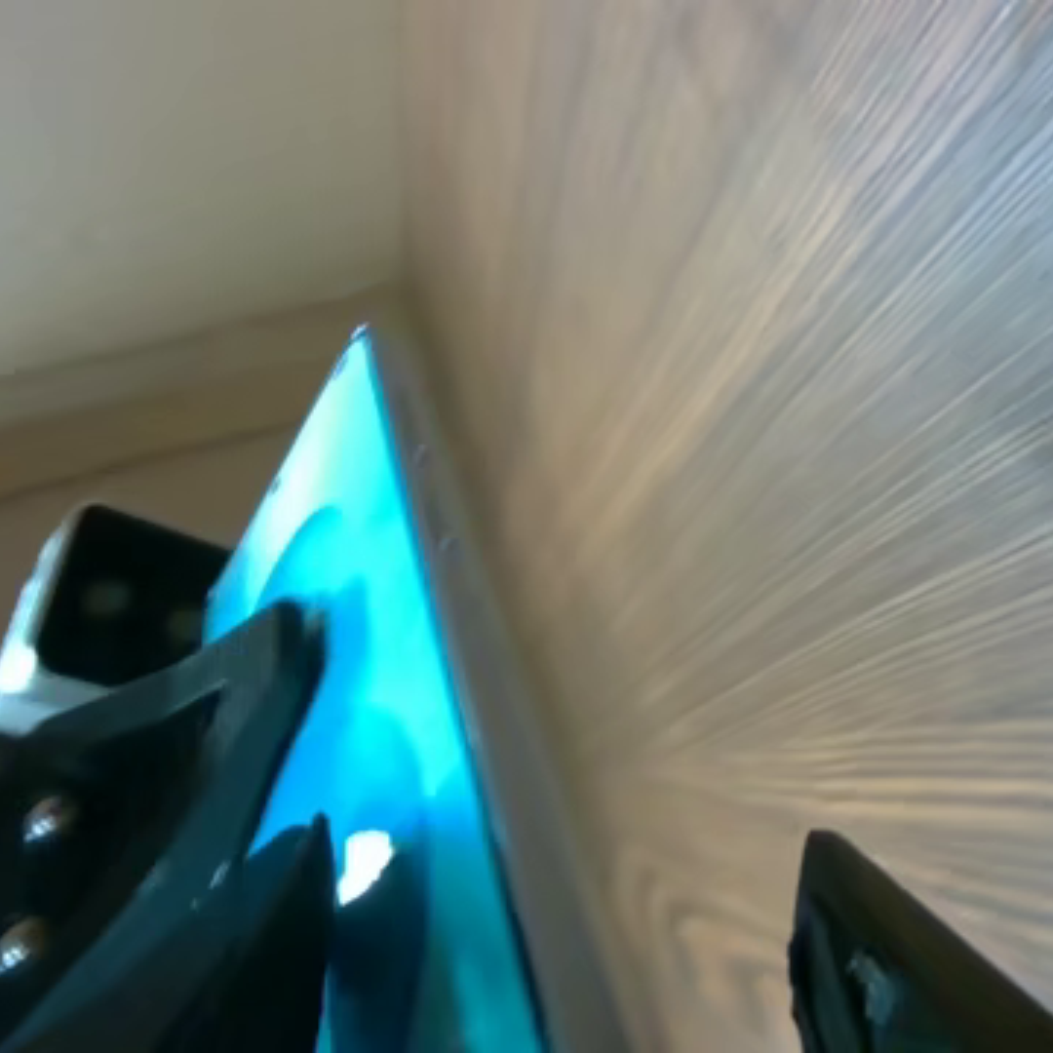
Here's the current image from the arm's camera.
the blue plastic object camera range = 8.3 cm
